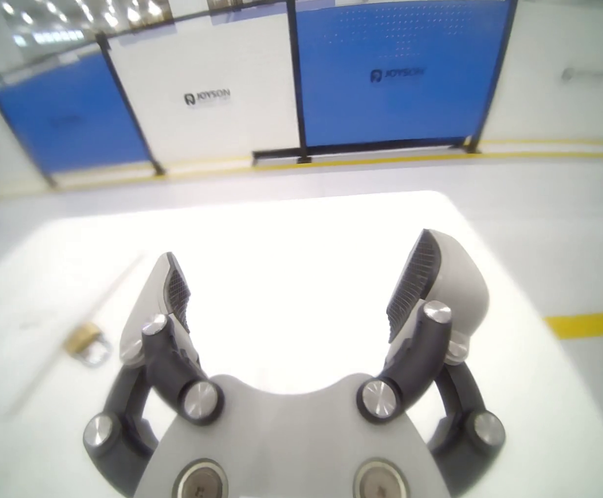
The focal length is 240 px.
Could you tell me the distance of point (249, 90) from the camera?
182.0cm

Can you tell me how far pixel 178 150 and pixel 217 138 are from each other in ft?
1.402

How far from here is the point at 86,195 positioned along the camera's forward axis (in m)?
2.158

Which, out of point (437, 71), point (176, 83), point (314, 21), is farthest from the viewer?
point (176, 83)

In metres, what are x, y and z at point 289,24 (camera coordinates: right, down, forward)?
(-0.084, -1.541, 1.521)

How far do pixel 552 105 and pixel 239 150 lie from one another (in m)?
2.634

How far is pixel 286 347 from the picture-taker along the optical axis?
0.929 feet

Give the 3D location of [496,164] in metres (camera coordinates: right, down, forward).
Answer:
(1.547, -0.664, 1.803)

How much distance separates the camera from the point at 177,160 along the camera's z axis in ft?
7.427

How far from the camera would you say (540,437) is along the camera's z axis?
0.628 feet

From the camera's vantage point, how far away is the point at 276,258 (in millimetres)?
395

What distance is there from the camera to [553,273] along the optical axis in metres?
1.075

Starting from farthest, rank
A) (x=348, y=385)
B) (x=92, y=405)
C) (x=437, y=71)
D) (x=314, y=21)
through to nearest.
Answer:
(x=437, y=71) > (x=314, y=21) > (x=92, y=405) > (x=348, y=385)

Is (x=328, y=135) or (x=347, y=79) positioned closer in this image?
(x=347, y=79)

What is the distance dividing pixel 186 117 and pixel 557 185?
292.0 cm

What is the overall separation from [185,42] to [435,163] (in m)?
2.146

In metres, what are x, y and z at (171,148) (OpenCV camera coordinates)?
(-1.242, -0.953, 2.187)

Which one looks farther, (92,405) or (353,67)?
(353,67)

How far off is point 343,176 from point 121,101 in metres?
2.003

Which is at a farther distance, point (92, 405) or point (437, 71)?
point (437, 71)

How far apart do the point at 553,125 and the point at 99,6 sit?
371.7 cm

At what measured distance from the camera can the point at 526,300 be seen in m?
0.289

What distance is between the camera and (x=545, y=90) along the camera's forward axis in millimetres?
1628
